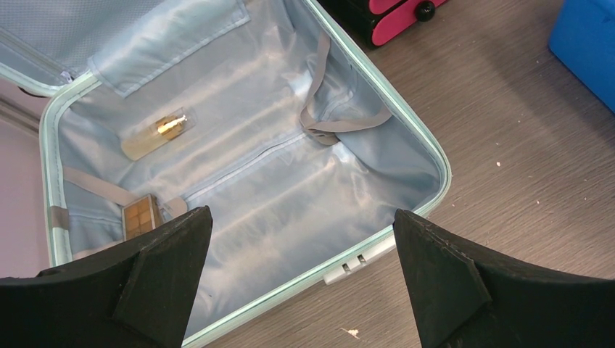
gripper approach distance the luggage at (223, 105) - 35 cm.
the blue plastic tub at (582, 43) left-right offset from the gripper axis - Right: 34 cm.
the luggage at (223, 105) L-R distance from jaws - Left: 14 cm.
